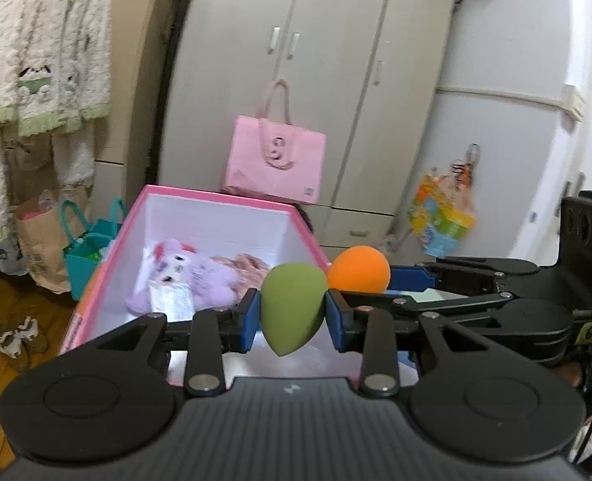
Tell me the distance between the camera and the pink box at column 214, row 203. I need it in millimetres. 382 millimetres
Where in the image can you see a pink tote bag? column 275, row 166
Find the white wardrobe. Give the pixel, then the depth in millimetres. column 327, row 58, 929 millimetres
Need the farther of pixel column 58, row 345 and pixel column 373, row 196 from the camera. pixel column 373, row 196
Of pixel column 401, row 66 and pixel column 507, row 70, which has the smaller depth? pixel column 507, row 70
